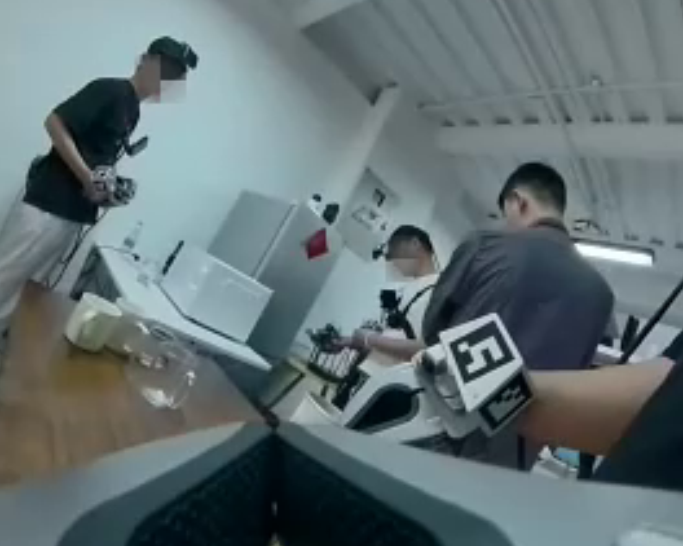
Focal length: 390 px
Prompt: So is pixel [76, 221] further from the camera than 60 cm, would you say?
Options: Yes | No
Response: Yes

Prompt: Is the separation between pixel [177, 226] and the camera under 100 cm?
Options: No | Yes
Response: No

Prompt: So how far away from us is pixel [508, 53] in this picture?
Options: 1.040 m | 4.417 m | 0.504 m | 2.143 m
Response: 2.143 m

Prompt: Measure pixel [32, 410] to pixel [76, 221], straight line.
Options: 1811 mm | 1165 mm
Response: 1165 mm

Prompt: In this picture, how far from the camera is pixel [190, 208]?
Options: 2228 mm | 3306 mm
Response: 2228 mm

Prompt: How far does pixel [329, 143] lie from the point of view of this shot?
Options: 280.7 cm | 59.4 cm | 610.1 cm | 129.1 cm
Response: 280.7 cm

